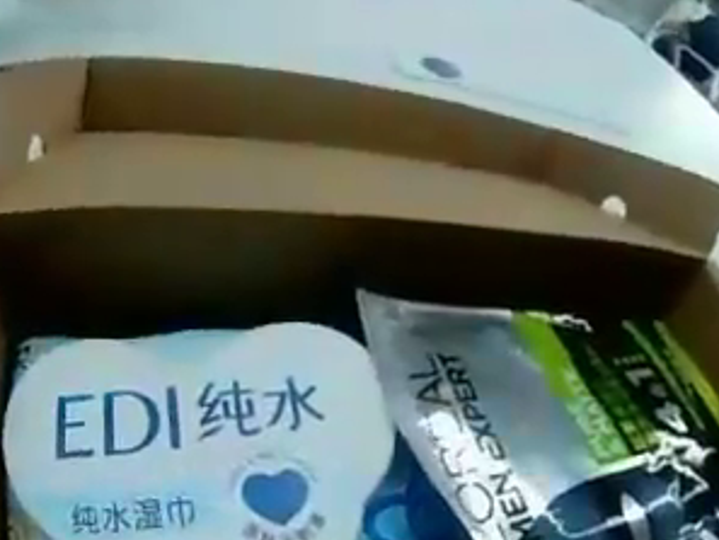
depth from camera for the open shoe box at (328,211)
~0.147 m.
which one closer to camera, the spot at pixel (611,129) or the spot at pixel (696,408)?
The spot at pixel (696,408).
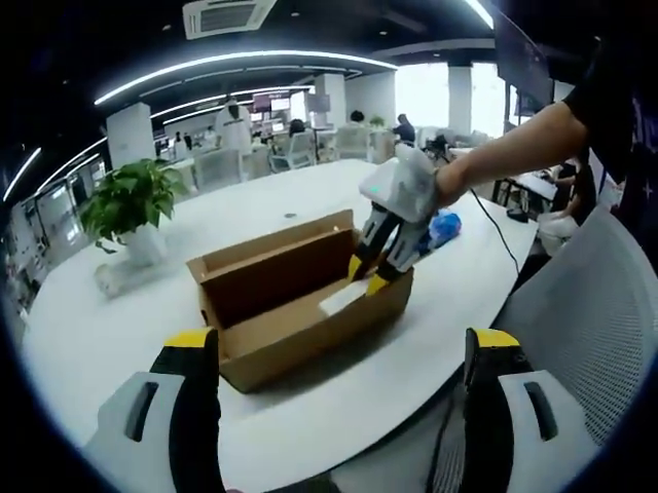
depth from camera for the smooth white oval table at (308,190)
~0.864 m.
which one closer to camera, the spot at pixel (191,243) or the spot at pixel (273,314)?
The spot at pixel (273,314).
